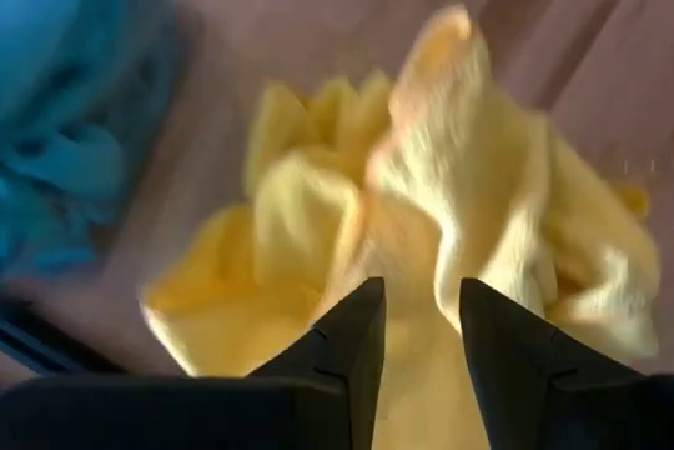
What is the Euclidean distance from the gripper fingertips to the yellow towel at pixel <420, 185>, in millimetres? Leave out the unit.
66

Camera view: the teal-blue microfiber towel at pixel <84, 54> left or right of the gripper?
left

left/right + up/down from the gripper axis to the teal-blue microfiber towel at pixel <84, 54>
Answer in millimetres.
155 to the left / 68 up

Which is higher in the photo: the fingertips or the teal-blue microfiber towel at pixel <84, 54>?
the teal-blue microfiber towel at pixel <84, 54>

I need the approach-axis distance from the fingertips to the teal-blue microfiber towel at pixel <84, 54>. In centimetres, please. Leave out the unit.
10.8

